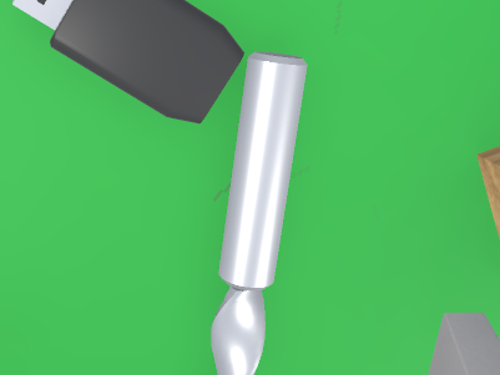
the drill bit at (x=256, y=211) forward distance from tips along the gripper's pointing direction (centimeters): 1.7
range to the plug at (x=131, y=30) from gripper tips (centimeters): 6.2
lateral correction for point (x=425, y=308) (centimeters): 4.7 to the right
